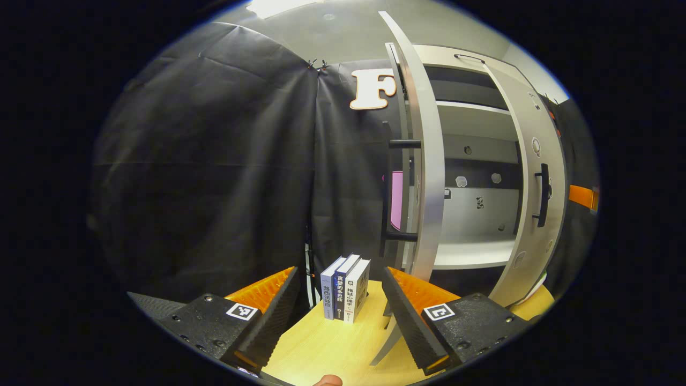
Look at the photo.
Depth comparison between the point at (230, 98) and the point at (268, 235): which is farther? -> the point at (268, 235)
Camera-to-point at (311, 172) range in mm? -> approximately 719 mm
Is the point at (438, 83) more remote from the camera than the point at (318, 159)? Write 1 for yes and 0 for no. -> 0
